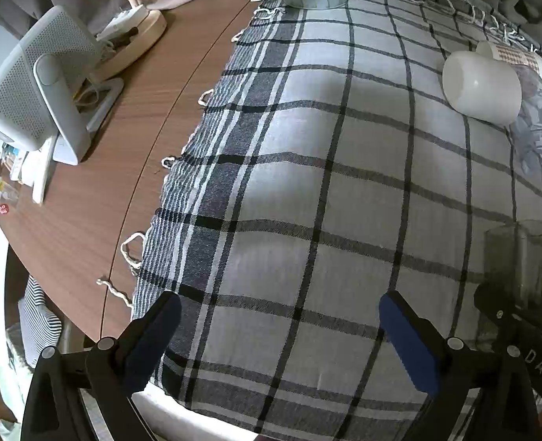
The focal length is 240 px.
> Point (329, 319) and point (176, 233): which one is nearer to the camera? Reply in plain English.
point (329, 319)
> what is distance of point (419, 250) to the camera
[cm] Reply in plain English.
Its depth is about 14.5 centimetres.
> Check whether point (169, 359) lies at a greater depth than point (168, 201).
No.
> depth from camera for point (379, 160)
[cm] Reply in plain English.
16.6 centimetres from the camera.
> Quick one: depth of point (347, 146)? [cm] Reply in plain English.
Looks like 17.3 centimetres.
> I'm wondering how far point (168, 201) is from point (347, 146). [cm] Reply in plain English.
Somewhere around 15.0 centimetres.
